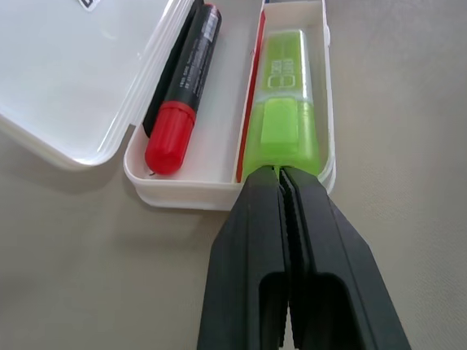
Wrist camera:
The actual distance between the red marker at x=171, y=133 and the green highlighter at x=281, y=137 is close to 53 mm.
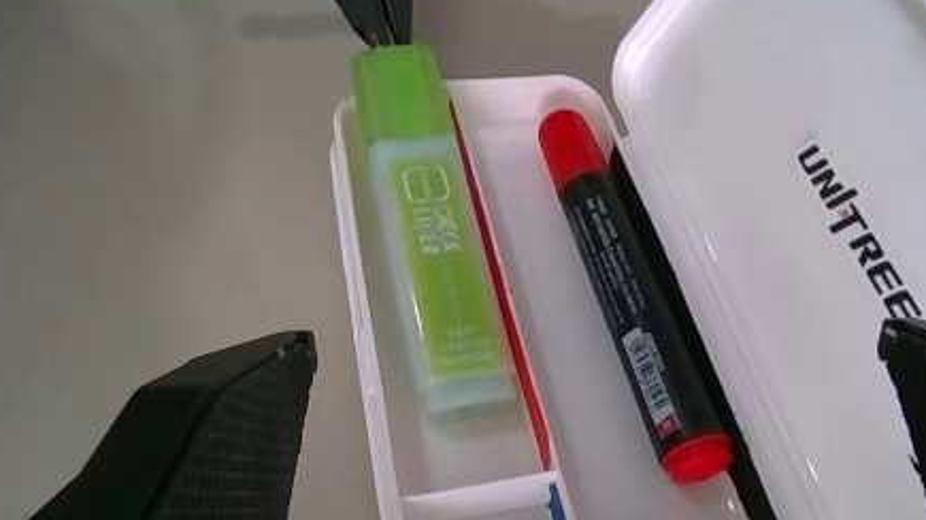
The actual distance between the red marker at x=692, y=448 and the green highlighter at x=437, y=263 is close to 80 mm.
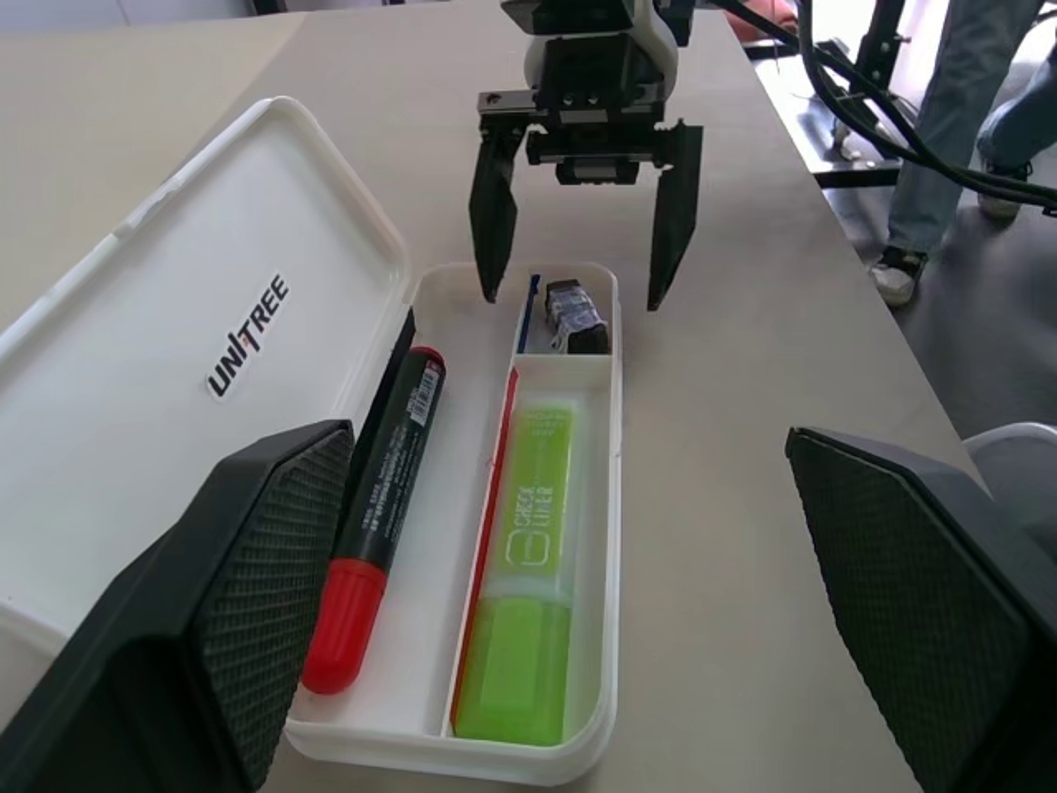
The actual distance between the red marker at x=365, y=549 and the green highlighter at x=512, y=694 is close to 61 mm.
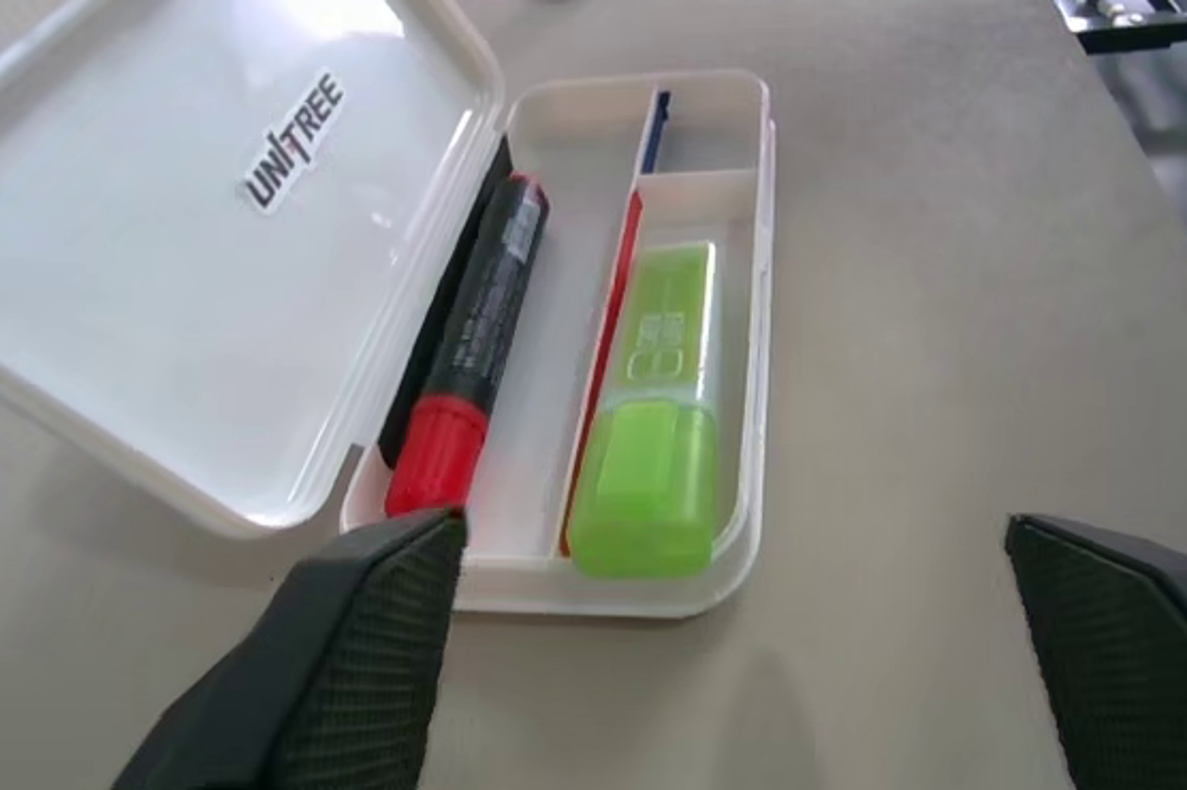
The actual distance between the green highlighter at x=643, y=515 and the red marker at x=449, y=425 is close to 59 mm.
